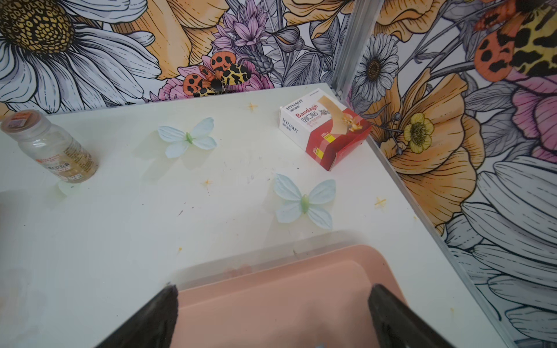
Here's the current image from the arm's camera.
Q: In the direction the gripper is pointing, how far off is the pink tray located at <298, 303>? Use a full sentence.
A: The pink tray located at <298, 303> lies ahead of the gripper tips, along the gripper axis, by 83 millimetres.
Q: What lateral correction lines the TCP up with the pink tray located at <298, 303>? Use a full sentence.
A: The left-right offset of the pink tray located at <298, 303> with respect to the end effector is 29 millimetres right.
